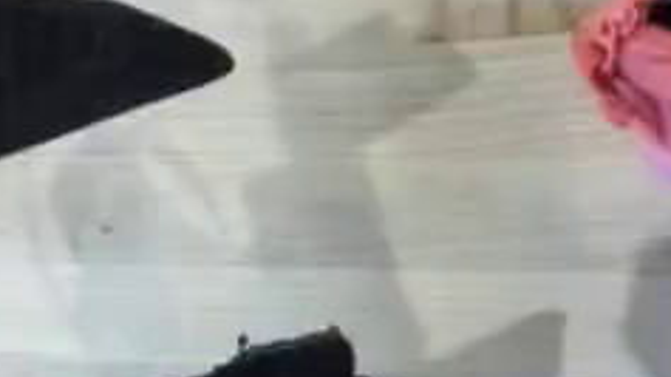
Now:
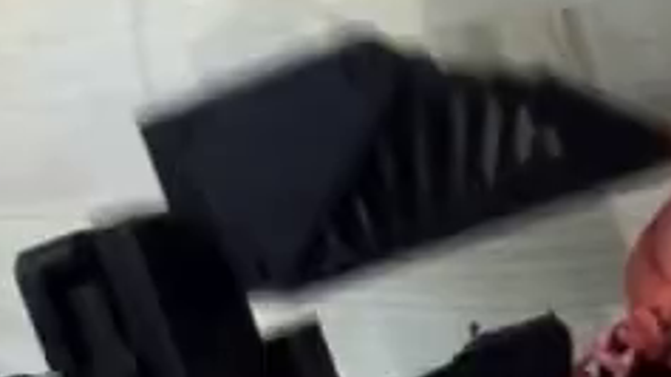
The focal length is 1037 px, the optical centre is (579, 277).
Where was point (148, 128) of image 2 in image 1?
moved
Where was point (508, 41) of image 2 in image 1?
out of view
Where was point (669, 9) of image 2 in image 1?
out of view
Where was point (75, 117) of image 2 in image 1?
out of view
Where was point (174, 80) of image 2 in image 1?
out of view
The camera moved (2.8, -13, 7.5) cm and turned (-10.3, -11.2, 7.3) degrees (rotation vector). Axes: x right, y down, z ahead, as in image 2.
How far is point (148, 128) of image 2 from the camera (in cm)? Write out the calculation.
In image 1: it moved, so can't triangulate
Estimated depth ≈ 20.5 cm
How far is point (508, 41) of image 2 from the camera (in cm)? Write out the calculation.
In image 1: out of view, so can't triangulate
Estimated depth ≈ 30.4 cm
